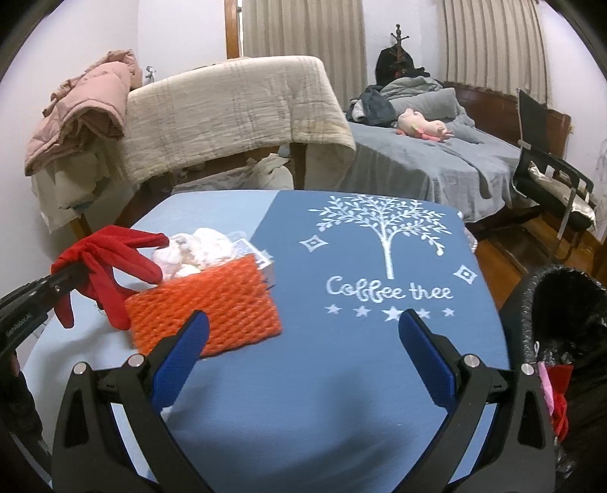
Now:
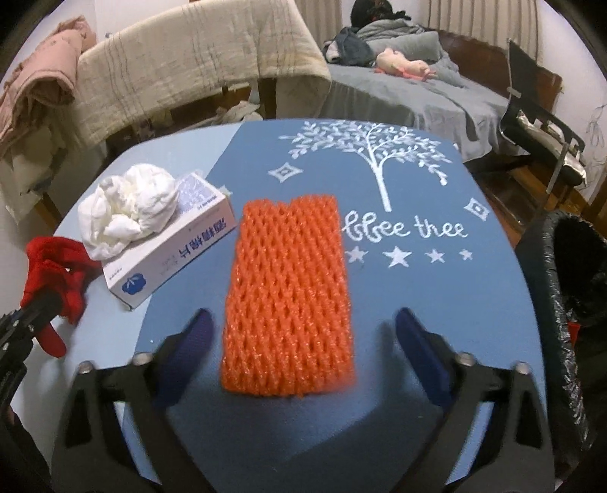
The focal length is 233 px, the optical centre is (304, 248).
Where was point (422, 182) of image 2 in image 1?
[421, 253]
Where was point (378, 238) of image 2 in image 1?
[379, 299]
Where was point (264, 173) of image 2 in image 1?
[297, 243]
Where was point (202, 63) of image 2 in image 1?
[242, 124]
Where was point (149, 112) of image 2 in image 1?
[191, 161]
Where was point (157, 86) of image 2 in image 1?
[200, 139]
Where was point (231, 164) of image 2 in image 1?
[269, 231]
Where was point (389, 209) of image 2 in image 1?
[391, 277]
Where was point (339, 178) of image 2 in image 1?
[355, 250]
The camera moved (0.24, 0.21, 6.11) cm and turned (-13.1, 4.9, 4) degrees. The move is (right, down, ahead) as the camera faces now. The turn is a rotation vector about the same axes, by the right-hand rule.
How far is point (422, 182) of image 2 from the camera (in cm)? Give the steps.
Same point in image 1: (421, 253)
Lens distortion: too large to triangulate
Depth by eye: about 20.0 cm
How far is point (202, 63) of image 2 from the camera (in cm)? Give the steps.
Same point in image 1: (242, 124)
Lens distortion: too large to triangulate
Depth by eye: about 38.1 cm
